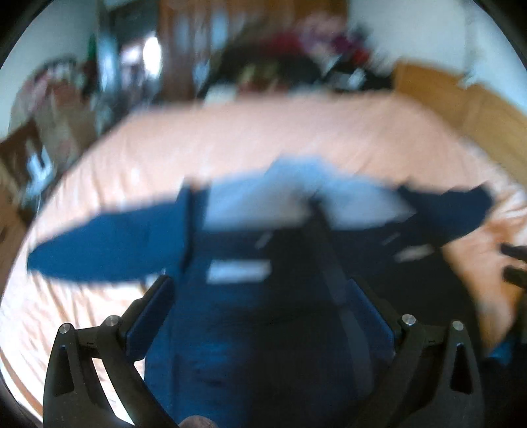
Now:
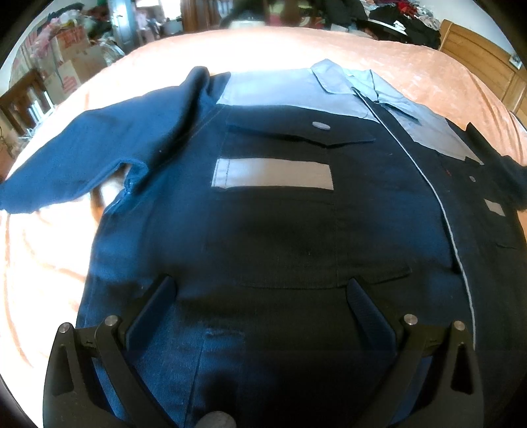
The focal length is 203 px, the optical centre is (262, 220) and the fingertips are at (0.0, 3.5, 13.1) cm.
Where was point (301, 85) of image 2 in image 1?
[256, 197]
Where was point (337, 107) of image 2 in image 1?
[281, 216]
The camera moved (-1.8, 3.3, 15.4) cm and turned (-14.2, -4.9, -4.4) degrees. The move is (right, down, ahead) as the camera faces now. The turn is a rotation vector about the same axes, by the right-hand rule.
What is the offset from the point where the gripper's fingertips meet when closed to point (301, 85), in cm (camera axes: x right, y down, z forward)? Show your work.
In image 1: (256, 197)
Lens distortion: too large to triangulate
Depth by eye ~ 24.4 cm
Right of the camera ~ 5.6 cm
Down from the camera ~ -19.6 cm
From the fingertips = (right, down, depth) - fingertips = (5.6, -19.6, 24.4) - (0.0, 3.5, 13.1) = (5.6, -23.1, 11.3) cm
Between the fingers? no
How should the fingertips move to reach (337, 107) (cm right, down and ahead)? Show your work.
In image 1: (281, 216)
Lens distortion: too large to triangulate
Depth by eye ~ 21.7 cm
Right of the camera ~ 9.6 cm
Down from the camera ~ -14.5 cm
From the fingertips = (right, down, depth) - fingertips = (9.6, -14.5, 21.7) - (0.0, 3.5, 13.1) = (9.6, -18.0, 8.6) cm
Between the fingers? no
